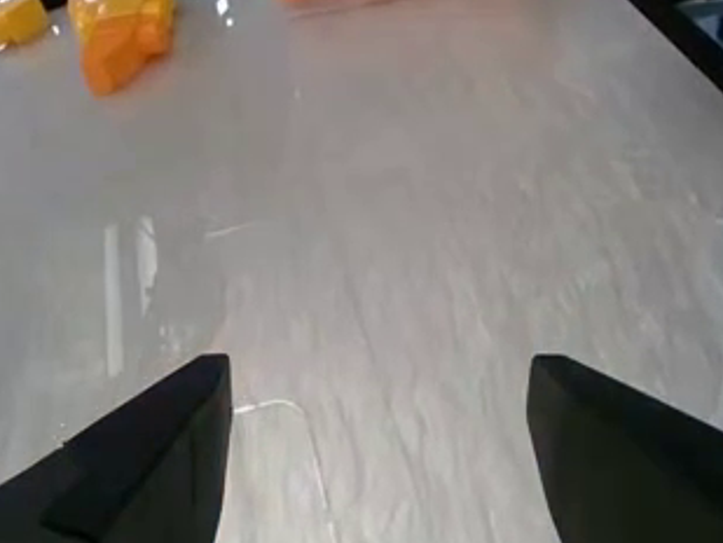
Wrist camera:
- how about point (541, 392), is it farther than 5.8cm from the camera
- yes
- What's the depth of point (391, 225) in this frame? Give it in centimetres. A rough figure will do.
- 44cm
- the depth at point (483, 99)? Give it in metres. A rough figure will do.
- 0.50m
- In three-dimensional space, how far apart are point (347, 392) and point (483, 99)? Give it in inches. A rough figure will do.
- 9in
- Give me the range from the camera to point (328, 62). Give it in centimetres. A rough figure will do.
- 56cm
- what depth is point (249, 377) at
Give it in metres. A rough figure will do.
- 0.38m
